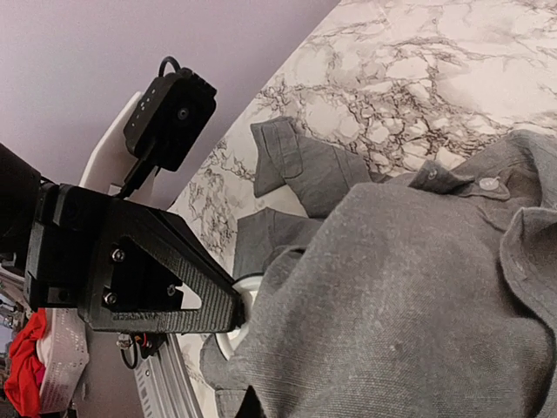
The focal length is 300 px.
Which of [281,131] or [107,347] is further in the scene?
[107,347]

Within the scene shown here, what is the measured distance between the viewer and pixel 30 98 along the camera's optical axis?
39.6 cm

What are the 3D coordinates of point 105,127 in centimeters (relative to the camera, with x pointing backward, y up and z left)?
(-49.4, 14.9, 31.2)

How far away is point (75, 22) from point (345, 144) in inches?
19.38

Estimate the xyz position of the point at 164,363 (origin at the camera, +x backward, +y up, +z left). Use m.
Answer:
(-0.370, -0.223, 0.153)

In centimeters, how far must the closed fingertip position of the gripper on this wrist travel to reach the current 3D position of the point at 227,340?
2.4

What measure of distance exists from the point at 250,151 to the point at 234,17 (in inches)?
11.48

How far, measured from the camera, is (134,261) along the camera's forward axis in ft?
0.430

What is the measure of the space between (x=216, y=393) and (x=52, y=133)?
515 mm

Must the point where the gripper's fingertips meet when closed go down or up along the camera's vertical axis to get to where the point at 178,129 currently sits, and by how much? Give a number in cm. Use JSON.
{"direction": "up", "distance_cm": 9.3}

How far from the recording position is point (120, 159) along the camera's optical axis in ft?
0.497

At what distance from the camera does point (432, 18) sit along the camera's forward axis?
0.303 meters

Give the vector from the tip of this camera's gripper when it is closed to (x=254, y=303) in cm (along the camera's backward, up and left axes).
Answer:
(-1.2, 1.7, 0.7)

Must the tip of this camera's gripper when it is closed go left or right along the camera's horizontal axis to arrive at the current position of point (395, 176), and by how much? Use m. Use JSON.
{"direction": "right", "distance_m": 0.113}

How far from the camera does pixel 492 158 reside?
7.37 inches

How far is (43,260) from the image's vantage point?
112mm

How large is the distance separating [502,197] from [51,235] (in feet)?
0.918

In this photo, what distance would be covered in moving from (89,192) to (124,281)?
45mm

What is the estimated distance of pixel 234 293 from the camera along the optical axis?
111mm

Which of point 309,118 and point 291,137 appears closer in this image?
point 291,137

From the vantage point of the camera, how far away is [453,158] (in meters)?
0.227

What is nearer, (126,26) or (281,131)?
(281,131)

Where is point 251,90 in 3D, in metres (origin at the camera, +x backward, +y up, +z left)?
(-0.589, 0.241, 0.040)

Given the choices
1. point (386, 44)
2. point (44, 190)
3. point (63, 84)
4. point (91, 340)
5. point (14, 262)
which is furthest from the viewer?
point (91, 340)

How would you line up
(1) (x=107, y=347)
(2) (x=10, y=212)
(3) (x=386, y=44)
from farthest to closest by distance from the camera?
(1) (x=107, y=347) > (3) (x=386, y=44) > (2) (x=10, y=212)

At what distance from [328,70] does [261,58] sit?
22.0 centimetres

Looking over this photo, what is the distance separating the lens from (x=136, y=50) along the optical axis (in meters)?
0.453
